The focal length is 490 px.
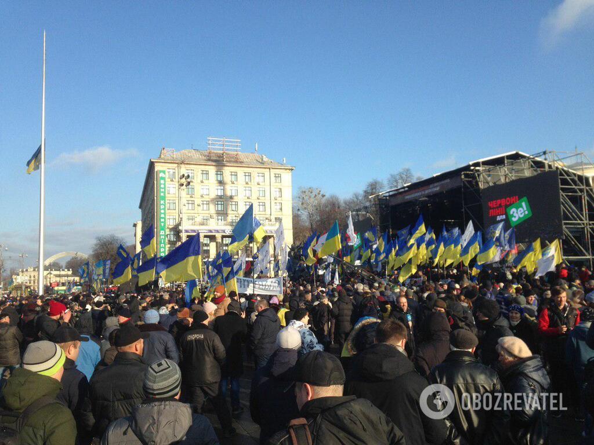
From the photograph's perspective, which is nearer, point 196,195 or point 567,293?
point 567,293

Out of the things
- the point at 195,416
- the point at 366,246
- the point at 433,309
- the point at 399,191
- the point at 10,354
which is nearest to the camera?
the point at 195,416

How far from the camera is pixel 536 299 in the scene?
9812 millimetres

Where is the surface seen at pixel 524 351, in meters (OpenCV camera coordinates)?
(1.77, 1.00, 3.79)

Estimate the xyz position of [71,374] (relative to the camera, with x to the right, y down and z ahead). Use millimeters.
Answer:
(-1993, 1338, 4301)

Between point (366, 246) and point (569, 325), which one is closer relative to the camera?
point (569, 325)

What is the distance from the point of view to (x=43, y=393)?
300 centimetres

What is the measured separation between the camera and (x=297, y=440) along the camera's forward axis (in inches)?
79.7

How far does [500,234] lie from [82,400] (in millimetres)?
20765

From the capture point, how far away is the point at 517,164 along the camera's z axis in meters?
34.9

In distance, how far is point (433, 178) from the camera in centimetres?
3759

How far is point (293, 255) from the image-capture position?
1638 inches

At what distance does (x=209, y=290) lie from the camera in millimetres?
13648

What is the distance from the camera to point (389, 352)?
3.28 m

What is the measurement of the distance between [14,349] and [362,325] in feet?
13.6

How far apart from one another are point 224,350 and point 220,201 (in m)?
64.5

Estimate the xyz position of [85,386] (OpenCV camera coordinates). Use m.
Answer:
(-1.88, 1.46, 4.32)

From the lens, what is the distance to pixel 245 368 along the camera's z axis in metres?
10.6

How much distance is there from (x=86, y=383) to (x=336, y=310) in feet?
21.7

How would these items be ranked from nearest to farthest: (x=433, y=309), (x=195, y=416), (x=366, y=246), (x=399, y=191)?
(x=195, y=416) < (x=433, y=309) < (x=366, y=246) < (x=399, y=191)

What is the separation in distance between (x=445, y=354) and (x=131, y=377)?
311cm

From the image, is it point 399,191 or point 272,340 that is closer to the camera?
point 272,340

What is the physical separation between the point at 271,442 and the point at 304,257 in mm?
28413
